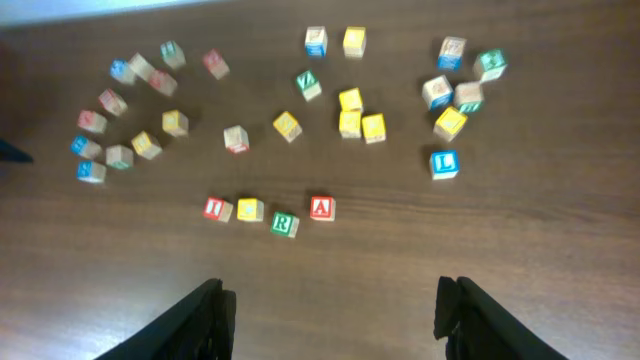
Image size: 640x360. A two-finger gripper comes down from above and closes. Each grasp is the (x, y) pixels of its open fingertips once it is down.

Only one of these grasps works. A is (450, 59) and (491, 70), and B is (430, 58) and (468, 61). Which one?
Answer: B

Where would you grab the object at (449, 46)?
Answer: [[433, 55], [467, 61]]

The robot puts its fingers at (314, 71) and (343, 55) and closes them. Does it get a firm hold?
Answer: No

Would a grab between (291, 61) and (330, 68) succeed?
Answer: No

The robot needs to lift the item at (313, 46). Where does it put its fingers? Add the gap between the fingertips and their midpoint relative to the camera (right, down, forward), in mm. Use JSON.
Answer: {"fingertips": [[303, 45], [332, 46]], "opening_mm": 53, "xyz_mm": [2, -233, 567]}

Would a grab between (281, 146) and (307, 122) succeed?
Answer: Yes

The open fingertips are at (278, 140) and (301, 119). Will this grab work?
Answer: Yes

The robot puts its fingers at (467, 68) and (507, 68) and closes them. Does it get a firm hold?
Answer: Yes

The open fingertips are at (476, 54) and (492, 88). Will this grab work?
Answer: Yes

